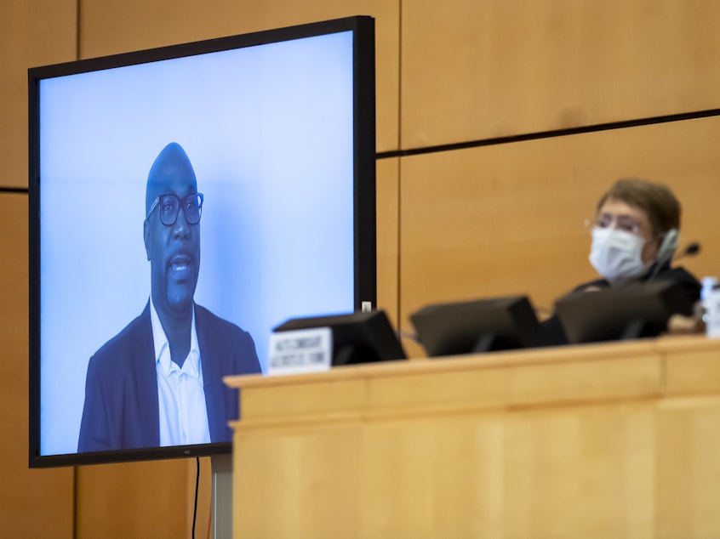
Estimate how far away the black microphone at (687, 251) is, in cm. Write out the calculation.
Edges: (674, 257), (701, 250)
Actual size parallel to the image plane ≈ 5.0 cm
Apparent size = √((701 − 674)² + (257 − 250)²) = 28 px
Focal length ≈ 4590 px
Distance from the camera = focal length × actual size ÷ apparent size = 4590 × 5.0 ÷ 28 = 819.6 cm
